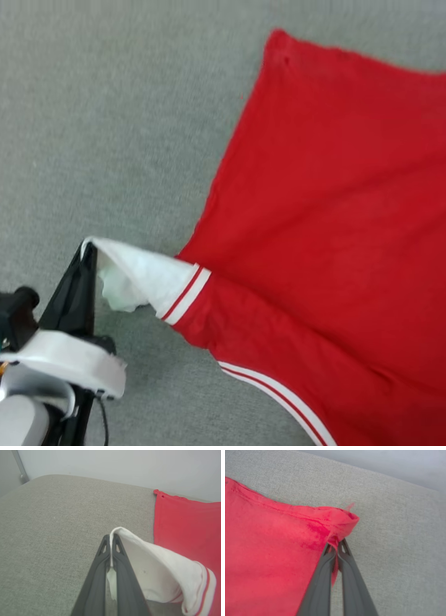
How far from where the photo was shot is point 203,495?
0.522m

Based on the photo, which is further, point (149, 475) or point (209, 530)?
point (149, 475)

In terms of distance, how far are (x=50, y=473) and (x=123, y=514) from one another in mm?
584

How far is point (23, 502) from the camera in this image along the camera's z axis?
0.272 m

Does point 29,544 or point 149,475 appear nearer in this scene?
point 29,544

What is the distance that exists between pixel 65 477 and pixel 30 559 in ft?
1.053

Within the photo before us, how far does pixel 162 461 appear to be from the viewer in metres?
0.466

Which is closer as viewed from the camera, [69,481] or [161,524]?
[161,524]

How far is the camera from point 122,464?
50.8cm

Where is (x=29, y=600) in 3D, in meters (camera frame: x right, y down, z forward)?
(-0.102, 0.084, 0.143)

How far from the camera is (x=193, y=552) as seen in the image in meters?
0.204

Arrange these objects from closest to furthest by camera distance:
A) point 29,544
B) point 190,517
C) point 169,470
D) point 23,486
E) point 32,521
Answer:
point 29,544
point 32,521
point 190,517
point 23,486
point 169,470

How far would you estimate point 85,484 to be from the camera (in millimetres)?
355

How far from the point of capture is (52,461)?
0.568 m

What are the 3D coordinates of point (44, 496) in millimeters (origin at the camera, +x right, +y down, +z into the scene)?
(-169, -94, 291)

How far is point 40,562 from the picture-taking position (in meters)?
0.172

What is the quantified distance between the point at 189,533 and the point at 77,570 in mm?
238

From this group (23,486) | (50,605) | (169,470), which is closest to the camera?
(50,605)

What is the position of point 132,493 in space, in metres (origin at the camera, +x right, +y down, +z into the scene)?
(0.065, -0.120, 0.338)

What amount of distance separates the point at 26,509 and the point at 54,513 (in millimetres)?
68

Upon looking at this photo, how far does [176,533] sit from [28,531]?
0.965ft

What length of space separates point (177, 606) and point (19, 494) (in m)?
0.415

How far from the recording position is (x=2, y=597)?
0.144 meters
